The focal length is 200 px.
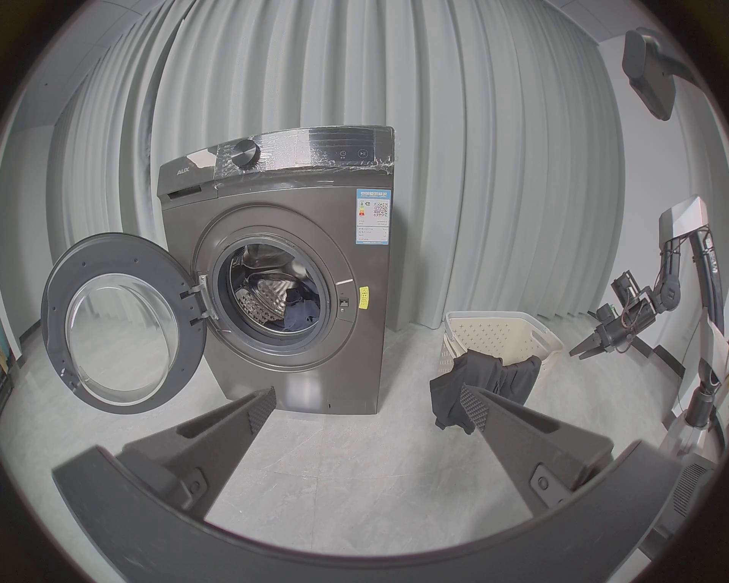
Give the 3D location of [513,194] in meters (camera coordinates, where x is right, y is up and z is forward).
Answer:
(0.810, 0.516, 0.843)

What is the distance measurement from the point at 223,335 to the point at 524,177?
1.588m

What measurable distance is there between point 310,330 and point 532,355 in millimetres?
669

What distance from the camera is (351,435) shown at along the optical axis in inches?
22.33

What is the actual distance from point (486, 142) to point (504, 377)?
1.034m

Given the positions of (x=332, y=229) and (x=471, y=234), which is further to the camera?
(x=471, y=234)

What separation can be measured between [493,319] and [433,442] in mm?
489

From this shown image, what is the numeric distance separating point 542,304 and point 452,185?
3.951ft

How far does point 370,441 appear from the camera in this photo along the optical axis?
21.52 inches

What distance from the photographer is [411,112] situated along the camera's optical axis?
68.0cm

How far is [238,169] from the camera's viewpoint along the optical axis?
319 mm

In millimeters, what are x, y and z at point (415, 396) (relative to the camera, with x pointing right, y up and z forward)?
(207, -429, 718)

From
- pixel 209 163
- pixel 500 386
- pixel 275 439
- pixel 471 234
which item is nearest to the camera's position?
pixel 209 163

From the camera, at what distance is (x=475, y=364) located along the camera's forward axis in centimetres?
42.2

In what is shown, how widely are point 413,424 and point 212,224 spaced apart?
2.796 feet

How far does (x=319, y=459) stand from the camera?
484 mm

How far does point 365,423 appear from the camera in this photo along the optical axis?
612mm

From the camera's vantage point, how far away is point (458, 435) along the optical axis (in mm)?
546

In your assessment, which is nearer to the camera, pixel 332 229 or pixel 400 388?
pixel 332 229

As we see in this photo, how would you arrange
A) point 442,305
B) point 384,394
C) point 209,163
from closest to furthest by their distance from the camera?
point 209,163
point 384,394
point 442,305

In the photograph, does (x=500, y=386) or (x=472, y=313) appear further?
(x=472, y=313)

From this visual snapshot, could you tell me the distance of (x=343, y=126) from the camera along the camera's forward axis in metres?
0.307

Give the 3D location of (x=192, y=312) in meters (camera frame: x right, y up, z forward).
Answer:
(-0.441, -0.059, 0.405)
